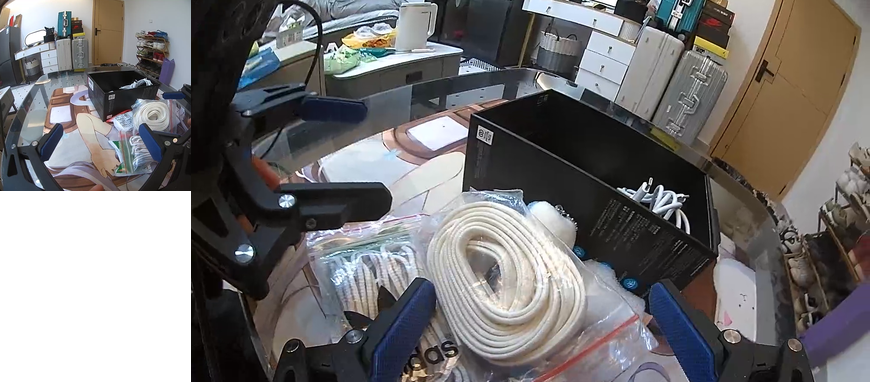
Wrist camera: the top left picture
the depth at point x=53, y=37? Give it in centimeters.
141.2

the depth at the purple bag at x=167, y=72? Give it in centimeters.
104.9

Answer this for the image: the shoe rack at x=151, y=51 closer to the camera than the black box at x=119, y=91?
No

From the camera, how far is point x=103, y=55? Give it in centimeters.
235.7

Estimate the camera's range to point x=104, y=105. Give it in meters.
0.171

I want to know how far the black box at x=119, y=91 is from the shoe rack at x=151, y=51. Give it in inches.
70.5

